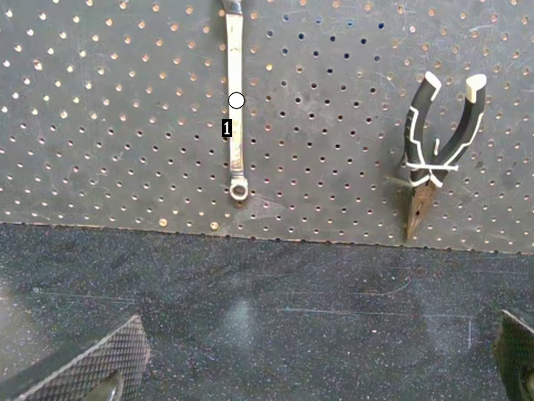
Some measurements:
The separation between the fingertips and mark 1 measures 257 mm.
